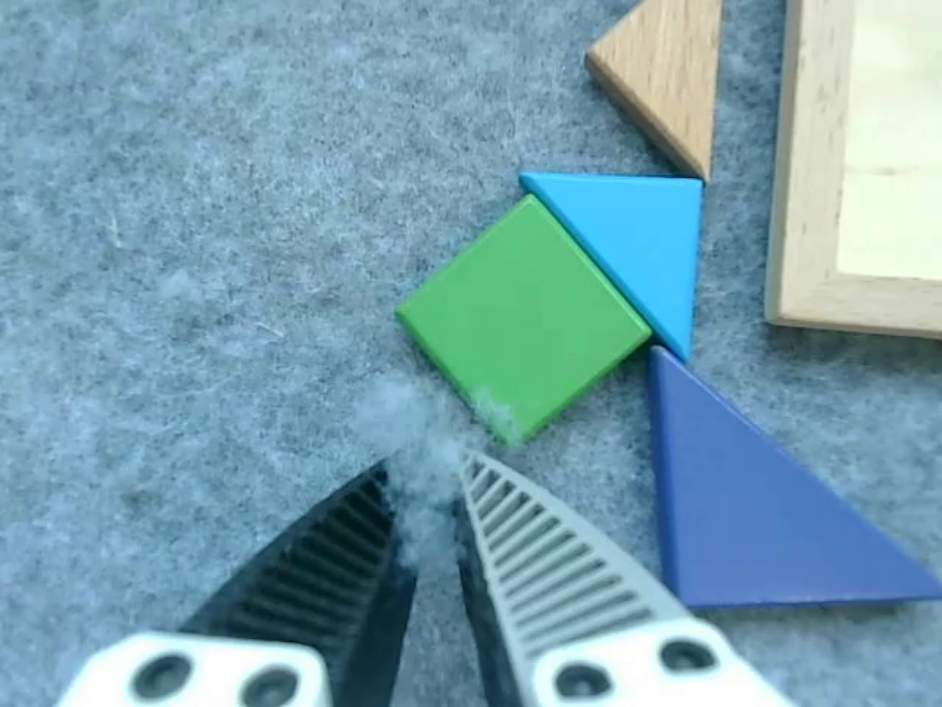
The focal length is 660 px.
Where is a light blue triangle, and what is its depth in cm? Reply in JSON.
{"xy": [636, 243], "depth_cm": 12.1}
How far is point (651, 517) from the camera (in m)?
0.13
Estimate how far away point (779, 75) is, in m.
0.13
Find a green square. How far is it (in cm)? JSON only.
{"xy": [518, 314], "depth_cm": 12.1}
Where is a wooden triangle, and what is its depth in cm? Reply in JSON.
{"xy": [671, 67], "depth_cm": 12.1}
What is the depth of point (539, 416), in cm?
11.9
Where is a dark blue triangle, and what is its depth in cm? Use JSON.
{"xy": [742, 510], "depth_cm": 11.5}
